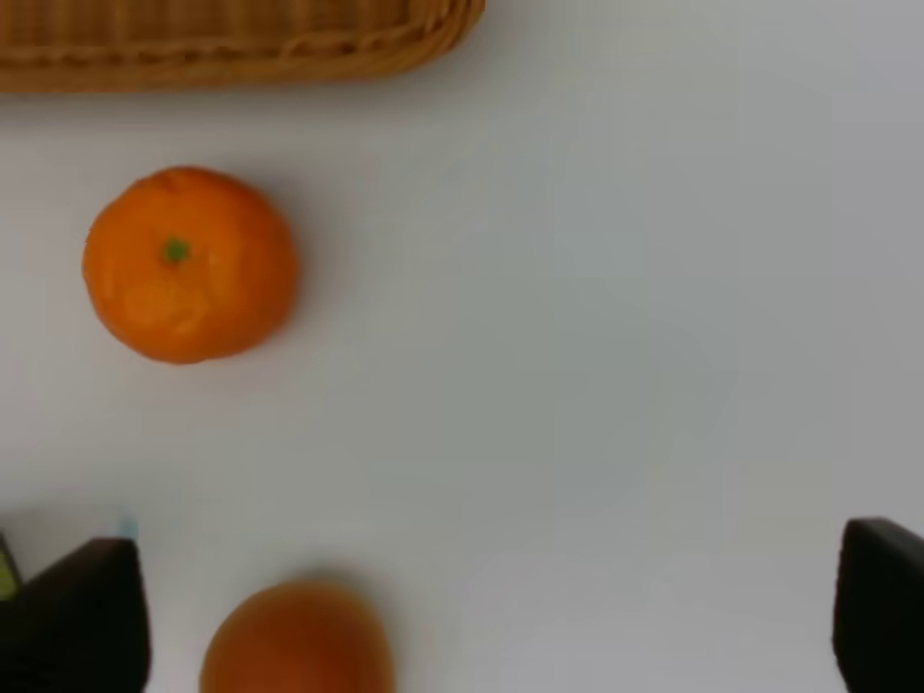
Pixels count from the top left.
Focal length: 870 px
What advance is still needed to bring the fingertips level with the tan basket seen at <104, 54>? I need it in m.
0.220 metres
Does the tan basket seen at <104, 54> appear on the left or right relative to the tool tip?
left
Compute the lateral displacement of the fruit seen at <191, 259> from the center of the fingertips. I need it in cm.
left 9.7 centimetres
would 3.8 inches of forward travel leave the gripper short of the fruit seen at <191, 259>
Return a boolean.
true
